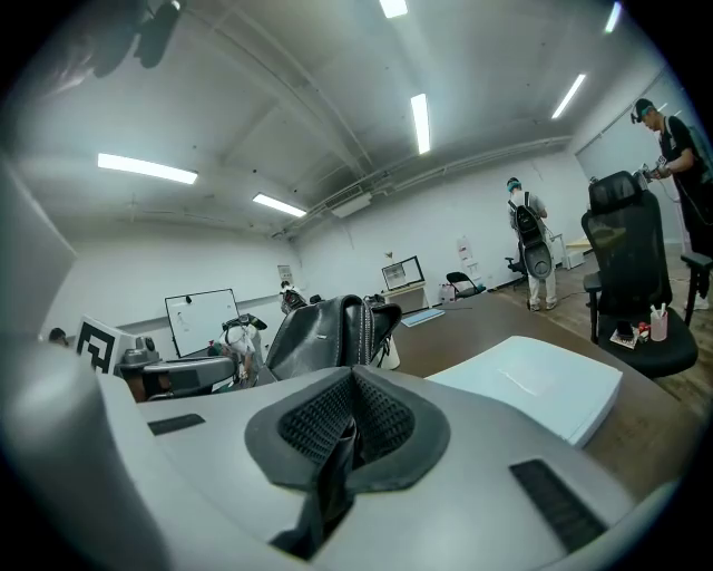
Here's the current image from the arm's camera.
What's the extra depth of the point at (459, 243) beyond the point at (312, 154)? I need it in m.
roughly 0.70 m
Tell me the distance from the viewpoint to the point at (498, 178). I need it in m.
roughly 2.73 m
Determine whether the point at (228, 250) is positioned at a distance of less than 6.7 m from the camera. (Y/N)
Y
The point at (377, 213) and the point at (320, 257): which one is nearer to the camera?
the point at (377, 213)
